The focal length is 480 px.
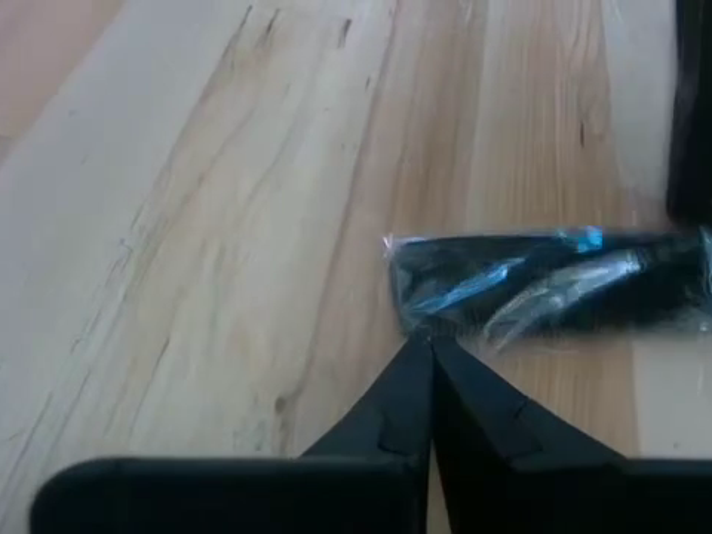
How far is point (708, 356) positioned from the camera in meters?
0.107

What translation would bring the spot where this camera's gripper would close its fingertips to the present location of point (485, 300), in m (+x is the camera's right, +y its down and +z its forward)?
(0.013, -0.012, 0.005)

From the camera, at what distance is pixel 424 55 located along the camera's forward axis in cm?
15.7

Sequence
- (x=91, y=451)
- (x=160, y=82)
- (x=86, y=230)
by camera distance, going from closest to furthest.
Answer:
(x=91, y=451)
(x=86, y=230)
(x=160, y=82)

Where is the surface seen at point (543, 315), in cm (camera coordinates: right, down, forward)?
(4.5, 1.2, 11.1)

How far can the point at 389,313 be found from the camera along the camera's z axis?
0.114 metres

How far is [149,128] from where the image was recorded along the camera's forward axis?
142mm

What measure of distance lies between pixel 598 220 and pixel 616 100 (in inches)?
1.95

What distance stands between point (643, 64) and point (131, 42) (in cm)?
16.9

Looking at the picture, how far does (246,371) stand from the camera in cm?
10.9

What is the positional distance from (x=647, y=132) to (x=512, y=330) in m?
0.082

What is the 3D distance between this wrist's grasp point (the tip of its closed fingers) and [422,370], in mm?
23

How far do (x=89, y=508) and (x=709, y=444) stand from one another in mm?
116

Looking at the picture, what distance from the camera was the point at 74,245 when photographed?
12.5cm

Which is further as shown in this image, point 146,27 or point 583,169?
point 146,27

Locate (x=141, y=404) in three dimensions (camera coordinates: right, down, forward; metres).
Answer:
(-0.046, 0.030, 0.106)

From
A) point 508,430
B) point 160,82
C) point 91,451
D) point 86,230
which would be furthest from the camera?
point 160,82

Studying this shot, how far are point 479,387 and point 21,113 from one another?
148mm

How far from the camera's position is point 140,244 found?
125 millimetres

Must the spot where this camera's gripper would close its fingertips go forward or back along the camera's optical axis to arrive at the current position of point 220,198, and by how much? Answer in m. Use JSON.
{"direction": "forward", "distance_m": 0.023}

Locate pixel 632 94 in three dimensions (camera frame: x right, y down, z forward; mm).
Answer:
(89, -56, 148)

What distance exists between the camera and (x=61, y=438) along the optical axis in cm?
10.3

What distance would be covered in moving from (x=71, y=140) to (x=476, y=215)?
115mm

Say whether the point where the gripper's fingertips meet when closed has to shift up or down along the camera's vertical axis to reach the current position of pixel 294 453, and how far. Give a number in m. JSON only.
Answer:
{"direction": "down", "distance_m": 0.018}

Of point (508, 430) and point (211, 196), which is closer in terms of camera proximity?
point (508, 430)

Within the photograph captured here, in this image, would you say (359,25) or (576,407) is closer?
(576,407)

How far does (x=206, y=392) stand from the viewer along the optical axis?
0.351 ft
